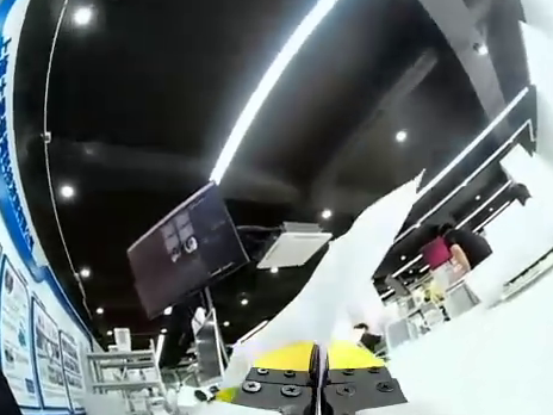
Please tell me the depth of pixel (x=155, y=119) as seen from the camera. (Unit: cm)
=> 209.2 centimeters
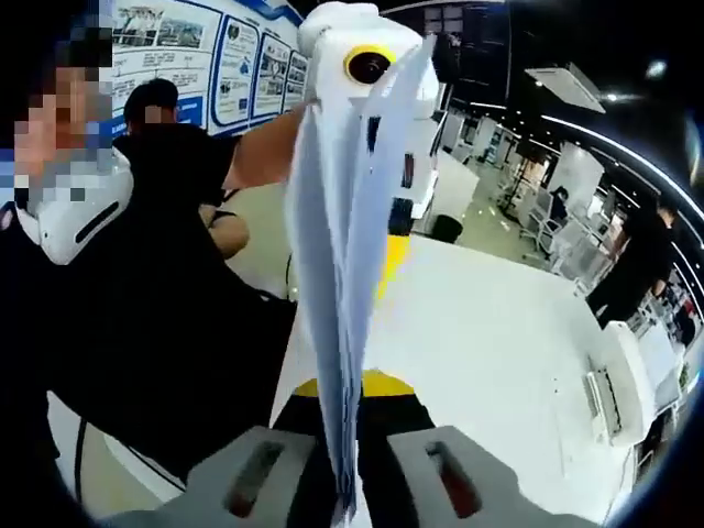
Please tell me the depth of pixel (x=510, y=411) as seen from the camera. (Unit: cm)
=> 29.1 centimeters
